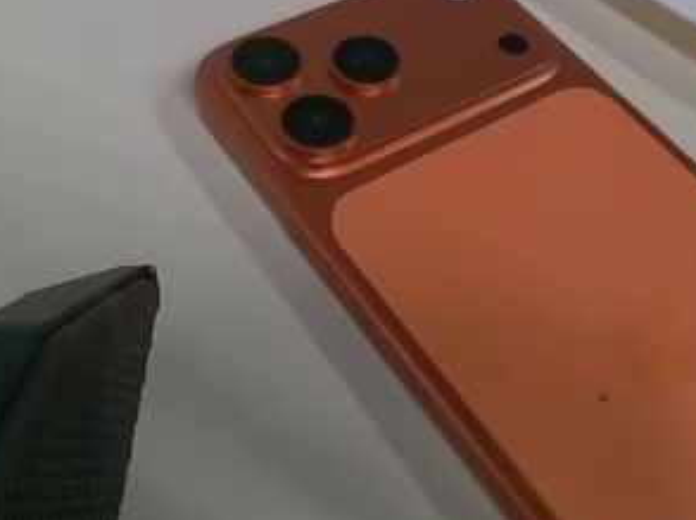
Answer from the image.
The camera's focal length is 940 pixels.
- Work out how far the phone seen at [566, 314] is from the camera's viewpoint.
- 6.3 in
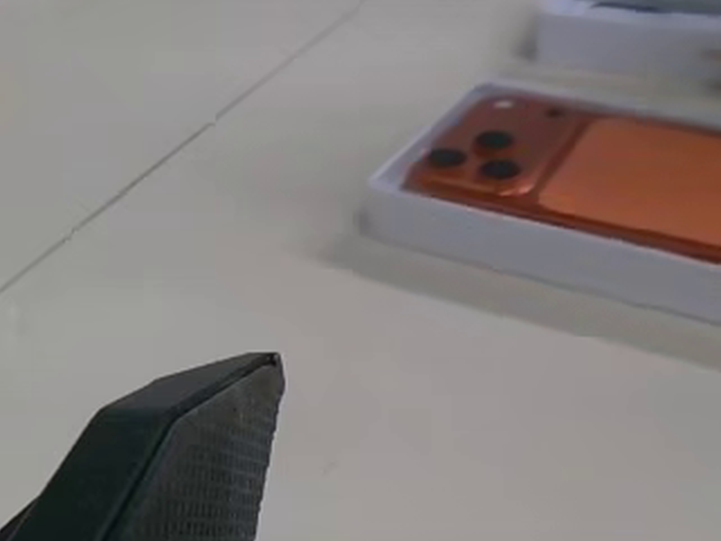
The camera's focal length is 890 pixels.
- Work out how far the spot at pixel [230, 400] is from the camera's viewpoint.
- 3.5 in
